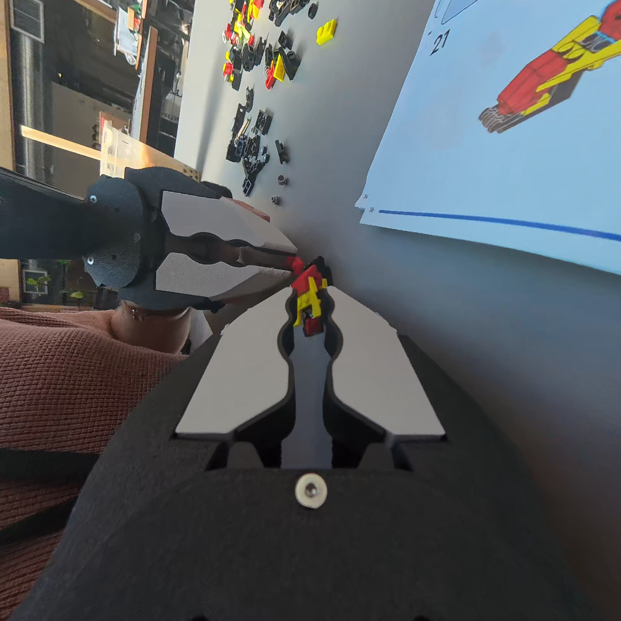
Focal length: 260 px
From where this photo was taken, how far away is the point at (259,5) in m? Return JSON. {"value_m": 0.266}
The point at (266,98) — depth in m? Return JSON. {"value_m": 0.247}
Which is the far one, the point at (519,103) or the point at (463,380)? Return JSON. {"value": "point at (463,380)"}
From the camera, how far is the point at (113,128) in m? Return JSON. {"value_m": 0.360}
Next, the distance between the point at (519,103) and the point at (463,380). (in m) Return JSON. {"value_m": 0.087}
